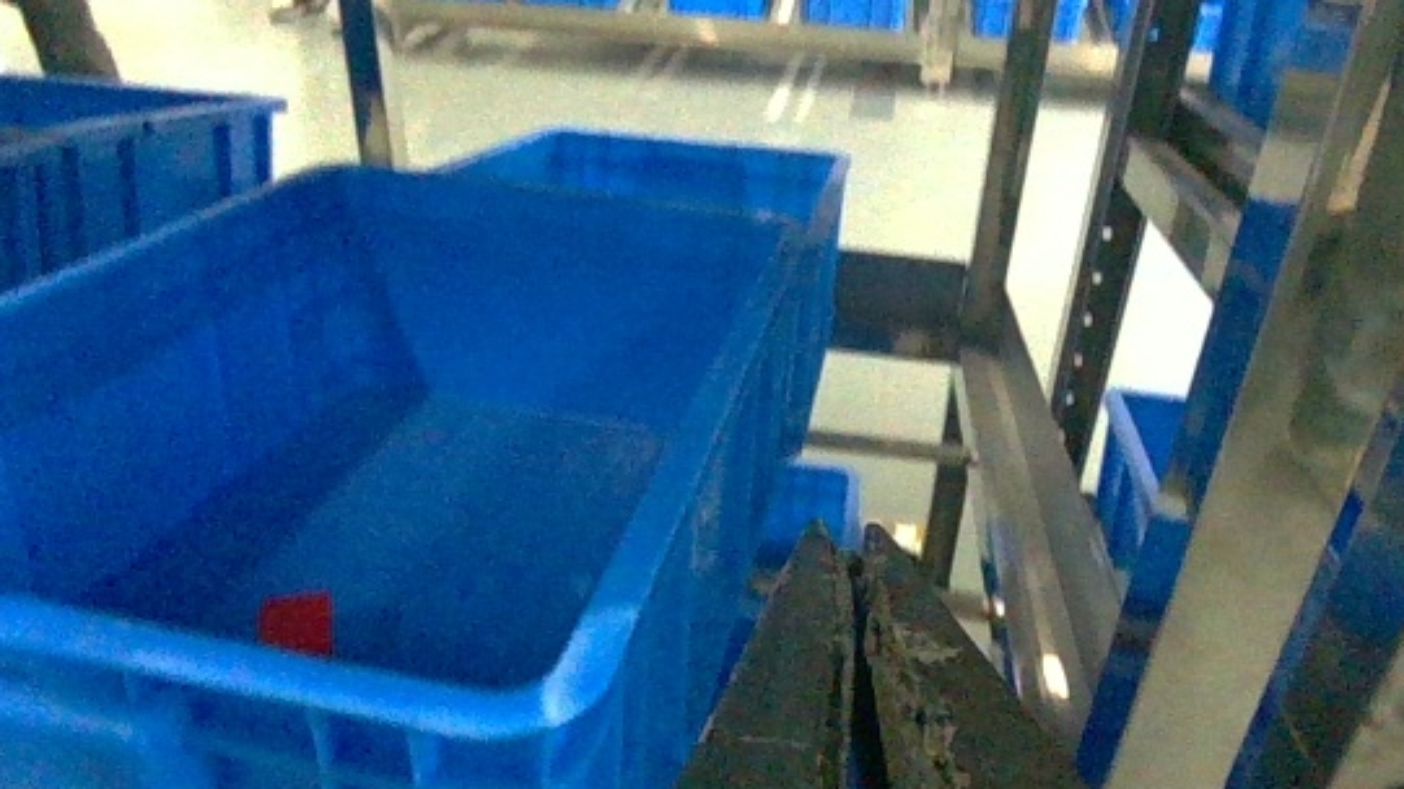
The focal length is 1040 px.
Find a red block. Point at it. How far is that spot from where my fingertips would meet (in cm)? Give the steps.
Where the fingertips would meet: pixel (835, 558), depth ≈ 10.1 cm
Red block: pixel (299, 624), depth ≈ 47.0 cm
Forward = object depth - fingertip depth = 47.0 - 10.1 = 36.9 cm
Right of the fingertips ≈ -21.0 cm
Down from the fingertips ≈ 11.3 cm
Distance = sqrt(forward^2 + right^2 + down^2) = sqrt(36.9^2 + (-21.0)^2 + 11.3^2) = 43.9 cm
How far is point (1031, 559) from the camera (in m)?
0.636
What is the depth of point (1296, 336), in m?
0.268
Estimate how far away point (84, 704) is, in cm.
27.1
